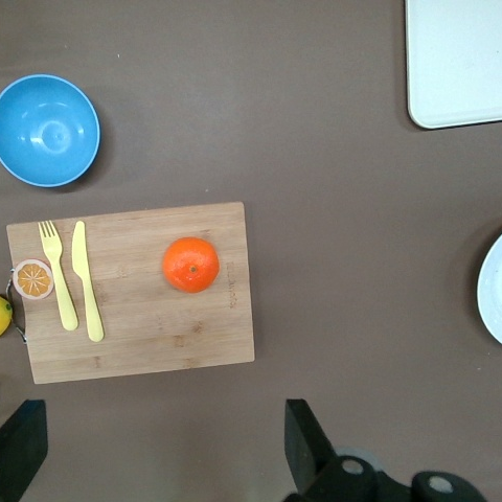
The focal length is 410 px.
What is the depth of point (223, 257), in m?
0.58
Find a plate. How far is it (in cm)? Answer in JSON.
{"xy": [501, 272], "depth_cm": 60.8}
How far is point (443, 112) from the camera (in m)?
0.57
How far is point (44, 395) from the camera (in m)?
0.61
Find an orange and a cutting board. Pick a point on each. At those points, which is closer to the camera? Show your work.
Orange: pixel (190, 266), depth ≈ 52.0 cm
Cutting board: pixel (162, 328), depth ≈ 59.1 cm
Comparison: 52.0 < 59.1
Answer: orange
